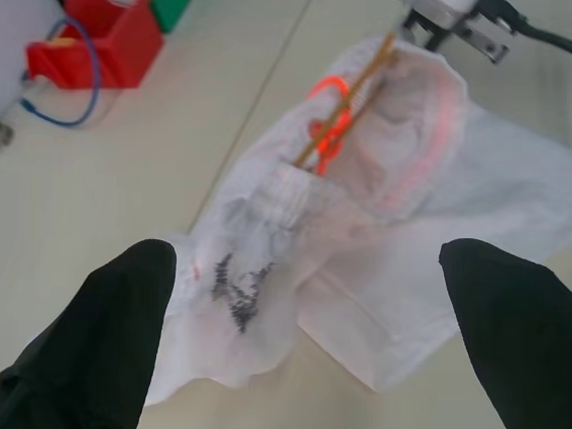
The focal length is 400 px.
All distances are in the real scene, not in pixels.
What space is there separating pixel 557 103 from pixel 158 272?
401 millimetres

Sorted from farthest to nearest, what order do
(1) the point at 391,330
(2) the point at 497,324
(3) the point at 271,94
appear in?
(3) the point at 271,94
(1) the point at 391,330
(2) the point at 497,324

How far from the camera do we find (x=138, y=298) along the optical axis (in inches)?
2.96

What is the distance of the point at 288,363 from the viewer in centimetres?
28.0

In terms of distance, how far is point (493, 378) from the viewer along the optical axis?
77 millimetres

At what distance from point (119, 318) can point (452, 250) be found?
7.6 cm

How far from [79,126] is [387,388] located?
0.48 metres

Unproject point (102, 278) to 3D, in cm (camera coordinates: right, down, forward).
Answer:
(-3.4, 1.2, 7.2)

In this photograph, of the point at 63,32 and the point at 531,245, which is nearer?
the point at 531,245

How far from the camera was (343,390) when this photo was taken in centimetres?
26.5

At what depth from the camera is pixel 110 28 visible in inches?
22.25

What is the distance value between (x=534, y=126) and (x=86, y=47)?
493 mm

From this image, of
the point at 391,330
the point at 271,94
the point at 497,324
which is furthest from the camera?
the point at 271,94

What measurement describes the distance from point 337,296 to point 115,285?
24.8cm

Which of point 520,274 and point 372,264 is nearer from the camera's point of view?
point 520,274

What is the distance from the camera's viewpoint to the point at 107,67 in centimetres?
49.6

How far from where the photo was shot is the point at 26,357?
0.193ft

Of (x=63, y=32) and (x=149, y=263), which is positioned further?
(x=63, y=32)

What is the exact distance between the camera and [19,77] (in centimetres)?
57.7

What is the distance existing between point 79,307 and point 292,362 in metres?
0.24

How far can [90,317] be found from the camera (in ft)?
0.21

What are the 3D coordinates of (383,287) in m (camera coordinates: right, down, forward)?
(0.073, 0.055, 0.300)

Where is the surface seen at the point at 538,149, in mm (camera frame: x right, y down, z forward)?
(209, -54, 333)
